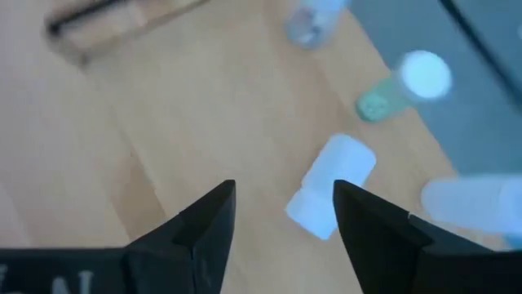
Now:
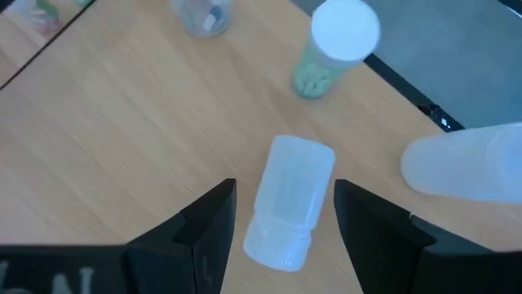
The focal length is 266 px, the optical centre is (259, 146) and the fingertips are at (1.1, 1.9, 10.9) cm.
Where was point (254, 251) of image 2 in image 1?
[295, 213]
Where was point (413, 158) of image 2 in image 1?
[434, 191]
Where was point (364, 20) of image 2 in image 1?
[439, 71]
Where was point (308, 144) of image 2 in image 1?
[358, 147]
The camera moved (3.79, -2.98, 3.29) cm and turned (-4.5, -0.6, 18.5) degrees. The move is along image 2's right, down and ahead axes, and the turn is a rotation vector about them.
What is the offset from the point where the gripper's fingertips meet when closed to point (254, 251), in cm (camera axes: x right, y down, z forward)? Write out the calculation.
Same point in image 1: (295, 213)
Lens distortion: small
Corrected for the turn = (295, 213) rotated by (4.5, 0.6, -18.5) degrees = (313, 177)
Shift in y = 177 - 251 = -74 px
Pixels from centre = 177 - 146 = 31 px
Depth = (focal length · move down - pixels from centre · move ahead) / shift = (266 · (-2.98) - 31 · 3.29) / (-74) = (-792.68 - 101.99) / (-74) = -894.67 / (-74) = 12.1 cm
Right of the camera = (x - centre x) · depth / focal length = (254 - 259) · 12.1 / 266 = -0.2 cm
Down from the camera = (y - centre y) · depth / focal length = (251 - 146) · 12.1 / 266 = 4.8 cm
Offset = (right, down, depth) - fingertips = (-0.2, 4.8, 12.1) - (1.1, 1.9, 10.9) = (-1.3, 2.9, 1.2) cm
If I closed now, would that point be between the fingertips? no
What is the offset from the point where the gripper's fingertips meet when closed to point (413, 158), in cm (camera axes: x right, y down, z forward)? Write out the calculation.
Same point in image 1: (434, 191)
Lens distortion: small
Corrected for the turn = (434, 191) rotated by (4.5, 0.6, -18.5) degrees = (440, 112)
Shift in y = 112 - 158 = -46 px
Pixels from centre = 112 - 146 = -34 px
Depth = (focal length · move down - pixels from centre · move ahead) / shift = (266 · (-2.98) - (-34) · 3.29) / (-46) = (-792.68 - (-111.86)) / (-46) = -680.82 / (-46) = 14.8 cm
Right of the camera = (x - centre x) · depth / focal length = (413 - 259) · 14.8 / 266 = 8.6 cm
Down from the camera = (y - centre y) · depth / focal length = (158 - 146) · 14.8 / 266 = 0.7 cm
Offset = (right, down, depth) - fingertips = (8.6, 0.7, 14.8) - (1.1, 1.9, 10.9) = (7.5, -1.2, 3.9) cm
If I closed now, would that point be between the fingertips? no
